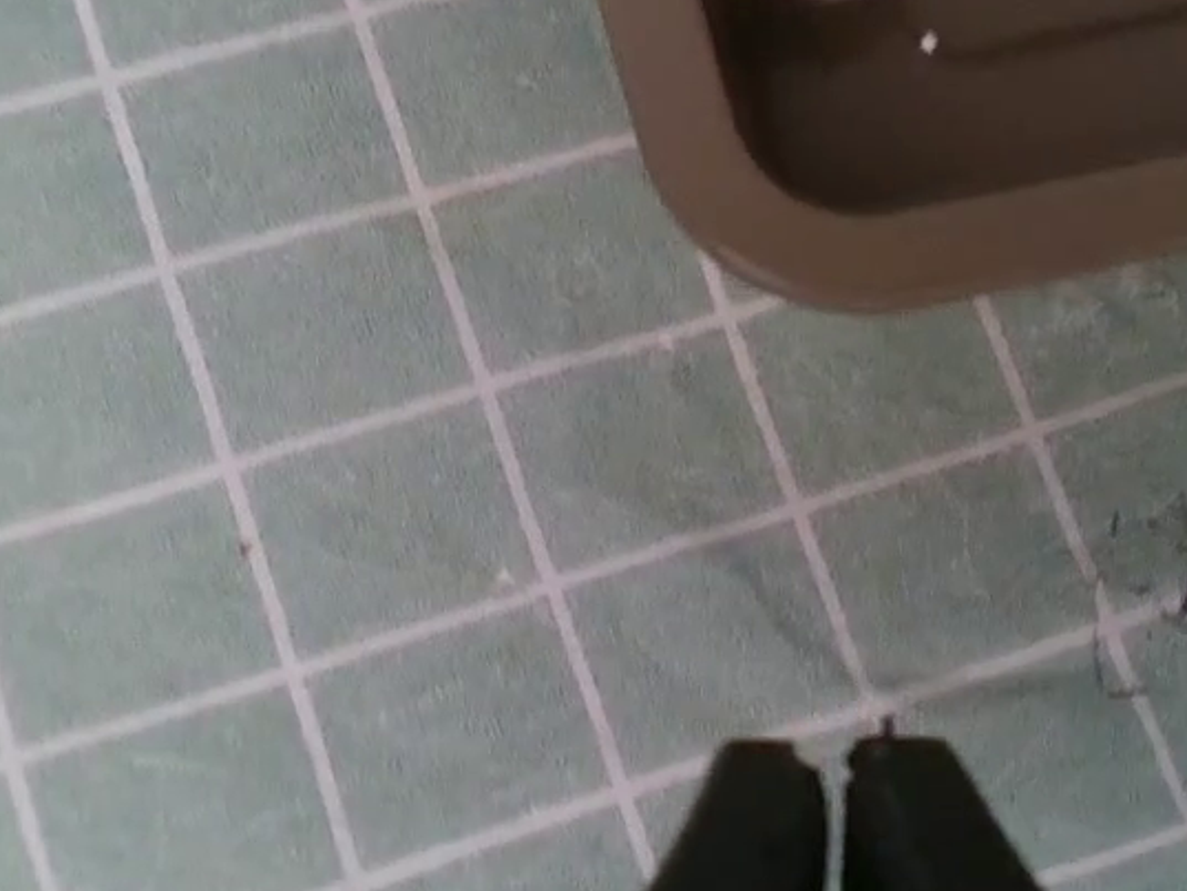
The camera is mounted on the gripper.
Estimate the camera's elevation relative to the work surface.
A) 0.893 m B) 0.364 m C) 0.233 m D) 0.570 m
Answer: B)
